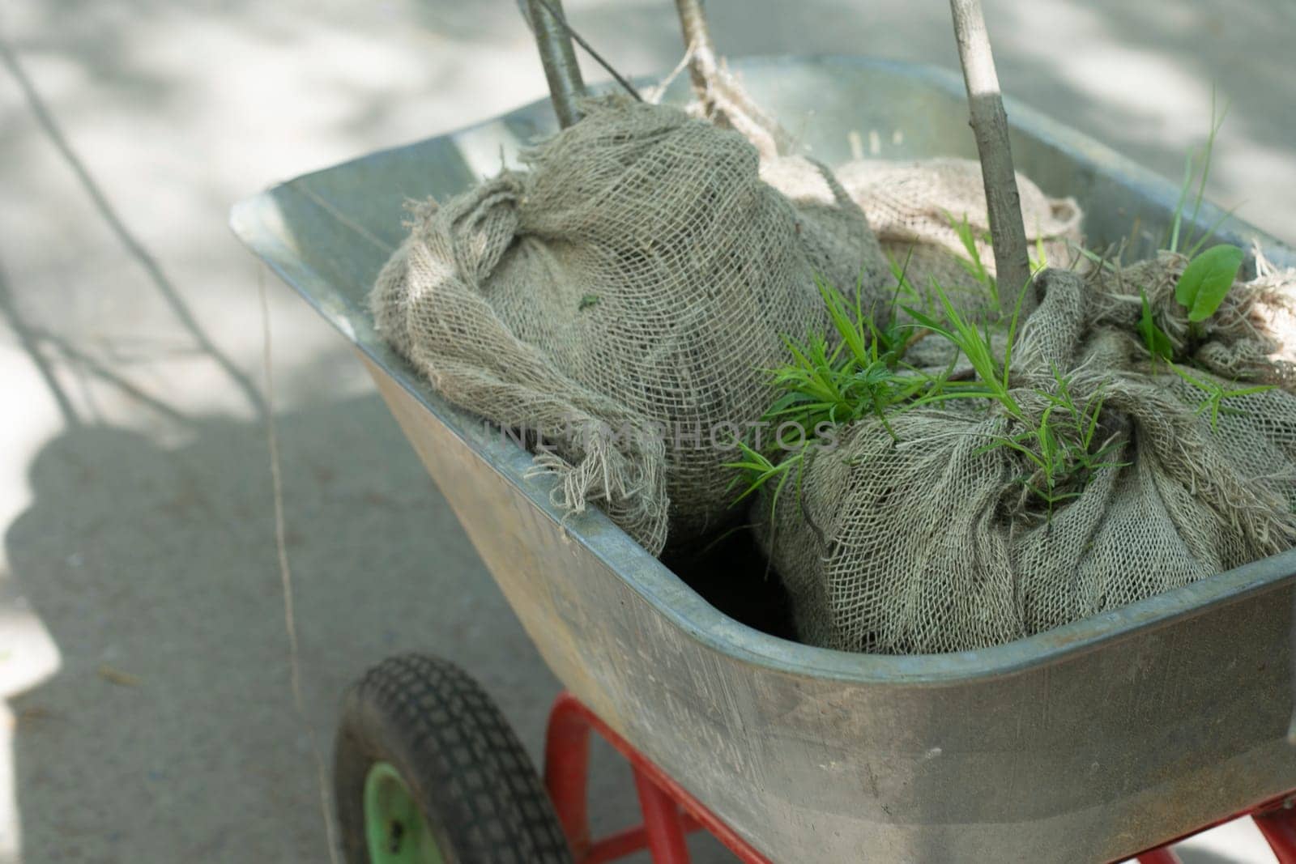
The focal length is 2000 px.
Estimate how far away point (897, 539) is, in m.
1.293
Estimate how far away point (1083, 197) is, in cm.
176.6
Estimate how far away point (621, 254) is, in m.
1.451
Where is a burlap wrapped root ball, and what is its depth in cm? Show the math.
Position in the image: (624, 304)
Edges: (418, 367), (868, 231)
Apparent size = √((868 − 418)² + (367 − 231)²) = 470 px
Real size ≈ 34.0 cm
Depth = focal length × real size / apparent size = 2000 × 34.0 / 470 = 144.7 cm
